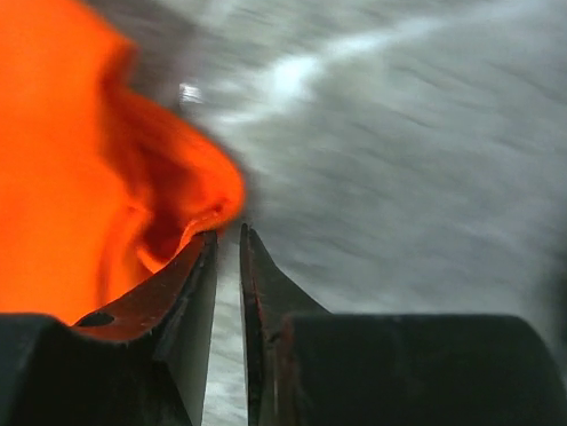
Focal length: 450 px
- What is the distance that the fingertips are from the thin empty slit seen at (228, 233)?
- 0.7 cm
